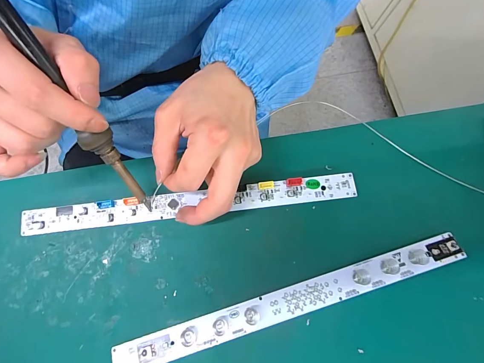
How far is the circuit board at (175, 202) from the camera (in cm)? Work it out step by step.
Edges: (20, 223), (355, 183)
Actual size ≈ 29.3 cm
Size in the image = √((355 - 20)² + (223 - 183)²) = 337 px
Focal length ≈ 270 px
Depth = focal length · actual size / size in the image = 270 · 29.3 / 337 = 23.5 cm
